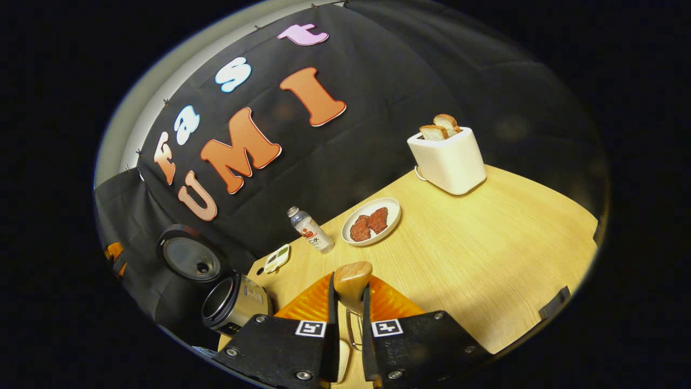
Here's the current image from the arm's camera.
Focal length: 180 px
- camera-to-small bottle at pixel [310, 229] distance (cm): 50.6
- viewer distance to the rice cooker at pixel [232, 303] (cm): 25.7
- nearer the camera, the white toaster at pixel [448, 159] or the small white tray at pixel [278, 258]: white toaster
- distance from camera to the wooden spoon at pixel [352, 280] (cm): 11.0
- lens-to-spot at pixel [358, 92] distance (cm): 57.5
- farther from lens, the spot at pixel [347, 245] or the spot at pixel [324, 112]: spot at pixel [324, 112]
